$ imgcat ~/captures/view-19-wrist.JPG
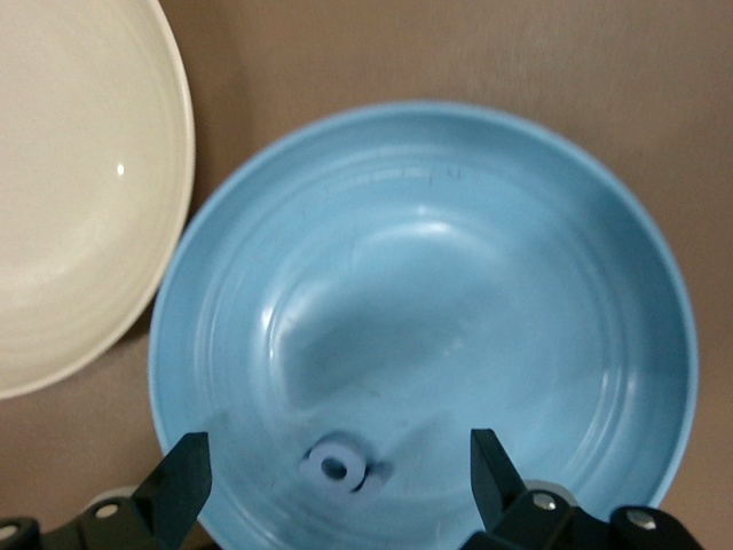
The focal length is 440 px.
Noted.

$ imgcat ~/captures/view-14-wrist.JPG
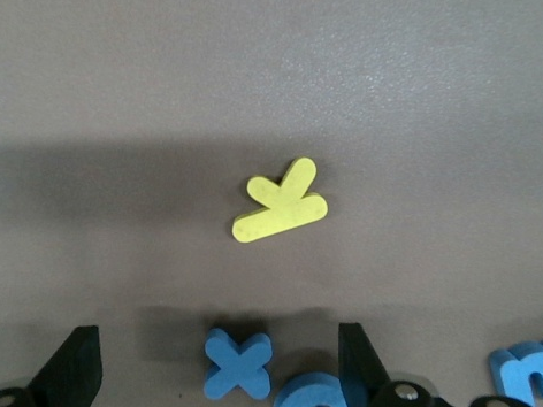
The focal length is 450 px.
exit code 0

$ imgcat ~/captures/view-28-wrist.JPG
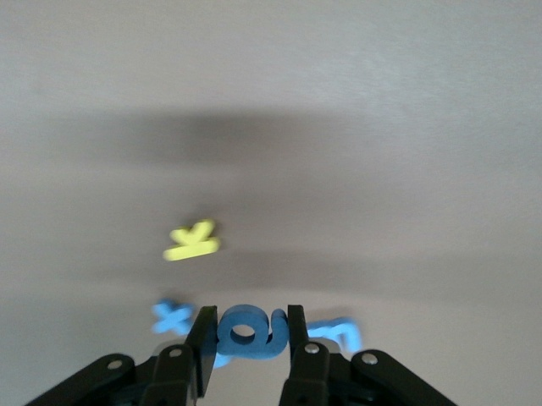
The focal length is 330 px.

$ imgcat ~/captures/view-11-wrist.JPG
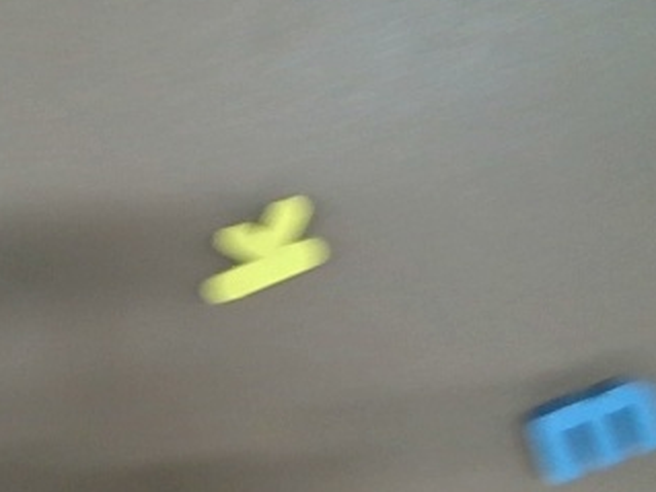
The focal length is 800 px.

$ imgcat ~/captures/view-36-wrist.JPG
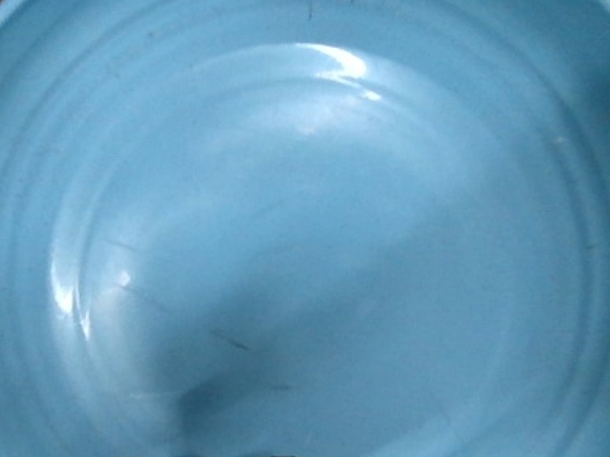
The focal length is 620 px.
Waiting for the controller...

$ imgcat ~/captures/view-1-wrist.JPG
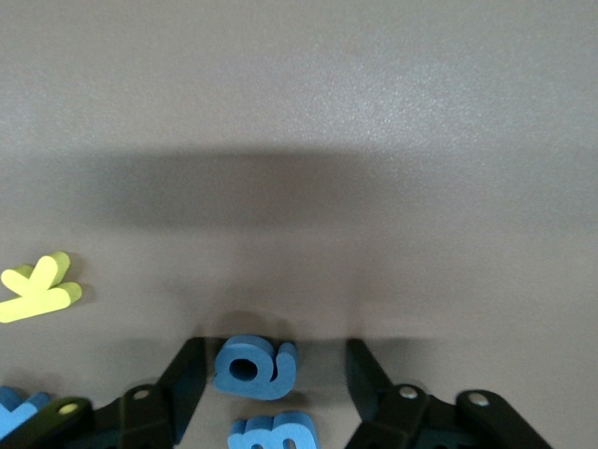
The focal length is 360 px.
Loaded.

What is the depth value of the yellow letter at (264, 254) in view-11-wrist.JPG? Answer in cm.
23.5 centimeters

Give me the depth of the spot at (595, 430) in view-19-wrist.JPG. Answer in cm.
17.6 centimeters

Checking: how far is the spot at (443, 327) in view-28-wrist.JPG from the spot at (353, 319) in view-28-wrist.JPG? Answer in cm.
6.2 centimeters

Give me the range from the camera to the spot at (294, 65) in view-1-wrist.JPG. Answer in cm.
12.7 centimeters

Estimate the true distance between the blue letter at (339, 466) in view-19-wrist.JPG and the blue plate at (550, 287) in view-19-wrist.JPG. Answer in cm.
11.4 centimeters

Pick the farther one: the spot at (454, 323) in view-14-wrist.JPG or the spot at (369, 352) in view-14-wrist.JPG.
the spot at (454, 323) in view-14-wrist.JPG

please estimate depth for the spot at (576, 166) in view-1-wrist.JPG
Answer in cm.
12.9 centimeters

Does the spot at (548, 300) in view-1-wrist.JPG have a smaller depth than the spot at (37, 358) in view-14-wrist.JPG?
yes

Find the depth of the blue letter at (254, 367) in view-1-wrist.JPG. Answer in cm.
15.0 centimeters

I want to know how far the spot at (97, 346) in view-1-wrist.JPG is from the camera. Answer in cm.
15.3 centimeters

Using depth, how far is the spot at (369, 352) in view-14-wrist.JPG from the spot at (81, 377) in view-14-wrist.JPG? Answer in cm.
8.7 centimeters

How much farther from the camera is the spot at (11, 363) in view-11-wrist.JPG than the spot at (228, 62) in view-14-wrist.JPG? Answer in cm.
8.6 centimeters

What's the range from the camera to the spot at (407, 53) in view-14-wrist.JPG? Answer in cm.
15.2 centimeters

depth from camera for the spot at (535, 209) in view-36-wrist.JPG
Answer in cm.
16.7 centimeters

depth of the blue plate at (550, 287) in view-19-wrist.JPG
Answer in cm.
17.5 centimeters

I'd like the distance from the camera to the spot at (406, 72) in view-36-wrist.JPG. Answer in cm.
16.2 centimeters

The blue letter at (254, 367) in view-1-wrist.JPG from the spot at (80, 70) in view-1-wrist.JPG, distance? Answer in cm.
13.2 centimeters

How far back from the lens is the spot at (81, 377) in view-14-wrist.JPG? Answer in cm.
13.4 centimeters

